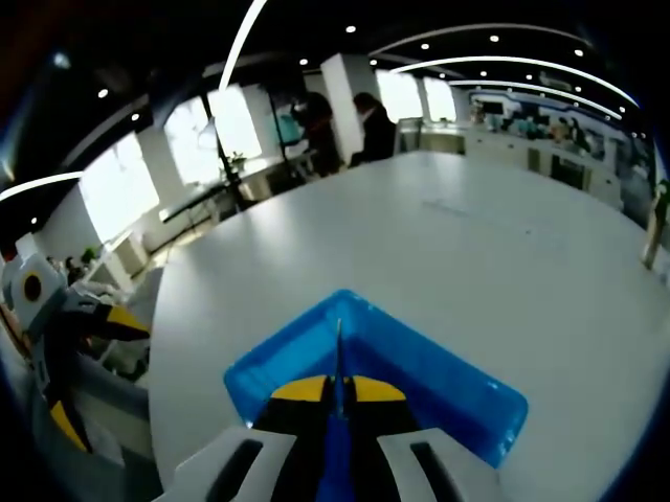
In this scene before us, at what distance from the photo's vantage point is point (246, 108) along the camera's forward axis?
10.052 ft

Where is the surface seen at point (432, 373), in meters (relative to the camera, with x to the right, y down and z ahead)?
(0.066, 0.074, 0.132)

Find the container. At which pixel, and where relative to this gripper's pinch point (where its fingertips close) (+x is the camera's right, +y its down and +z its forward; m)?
[461, 382], offset (0.074, 0.011, -0.014)

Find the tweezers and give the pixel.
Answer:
[338,350]

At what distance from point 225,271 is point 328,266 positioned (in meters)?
0.204

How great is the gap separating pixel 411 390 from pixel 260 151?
14.431ft

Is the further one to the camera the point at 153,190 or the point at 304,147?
the point at 153,190

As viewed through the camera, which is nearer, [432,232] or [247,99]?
[432,232]

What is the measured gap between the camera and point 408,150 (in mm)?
1572

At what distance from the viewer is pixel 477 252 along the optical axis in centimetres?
27.2

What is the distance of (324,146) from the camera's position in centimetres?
225.5

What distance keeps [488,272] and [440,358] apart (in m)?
0.179

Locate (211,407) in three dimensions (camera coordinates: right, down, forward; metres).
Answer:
(-0.126, 0.140, 0.165)

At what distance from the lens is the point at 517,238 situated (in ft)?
0.893

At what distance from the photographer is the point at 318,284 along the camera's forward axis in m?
0.289

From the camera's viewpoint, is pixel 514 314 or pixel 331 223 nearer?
pixel 514 314

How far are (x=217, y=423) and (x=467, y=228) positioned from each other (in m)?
0.434

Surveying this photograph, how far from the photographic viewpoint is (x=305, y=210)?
20.99 inches

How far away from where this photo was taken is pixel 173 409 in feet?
0.522
